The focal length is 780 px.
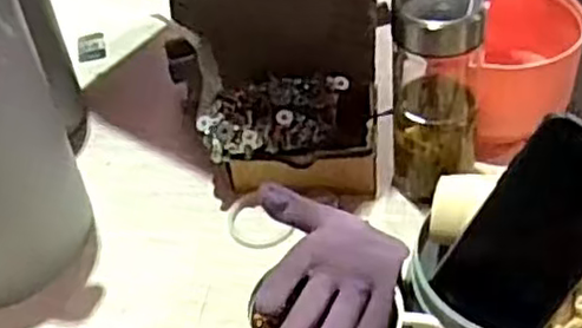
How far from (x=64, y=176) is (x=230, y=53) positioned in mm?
192

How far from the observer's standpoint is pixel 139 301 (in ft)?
2.167

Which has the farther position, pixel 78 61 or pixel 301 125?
pixel 78 61

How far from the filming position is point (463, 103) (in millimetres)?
648

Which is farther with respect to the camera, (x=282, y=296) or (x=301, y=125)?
(x=301, y=125)

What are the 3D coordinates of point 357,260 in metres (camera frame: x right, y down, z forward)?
(0.048, 0.070, 0.570)

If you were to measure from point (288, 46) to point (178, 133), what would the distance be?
0.164 meters

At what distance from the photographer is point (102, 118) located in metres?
0.831

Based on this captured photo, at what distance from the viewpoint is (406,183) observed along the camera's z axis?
0.721m

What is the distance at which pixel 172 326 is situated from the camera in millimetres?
640

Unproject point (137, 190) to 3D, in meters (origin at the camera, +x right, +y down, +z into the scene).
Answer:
(-0.149, 0.026, 0.753)

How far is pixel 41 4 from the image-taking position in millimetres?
755

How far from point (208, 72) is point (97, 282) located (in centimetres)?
21.4

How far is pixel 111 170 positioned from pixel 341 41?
26.1 centimetres

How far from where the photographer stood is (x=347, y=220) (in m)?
0.595

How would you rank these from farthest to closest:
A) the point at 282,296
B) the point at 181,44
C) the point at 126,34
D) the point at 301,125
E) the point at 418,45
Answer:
the point at 126,34 → the point at 181,44 → the point at 301,125 → the point at 418,45 → the point at 282,296

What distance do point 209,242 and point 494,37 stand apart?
361 mm

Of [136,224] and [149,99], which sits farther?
[149,99]

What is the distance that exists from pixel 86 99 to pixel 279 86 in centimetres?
25.0

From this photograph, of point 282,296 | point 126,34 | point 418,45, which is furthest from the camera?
point 126,34

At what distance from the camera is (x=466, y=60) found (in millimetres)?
619

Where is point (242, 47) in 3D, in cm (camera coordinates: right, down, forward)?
(-4.6, -10.9, 73.2)

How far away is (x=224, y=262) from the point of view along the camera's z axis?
68.3 cm
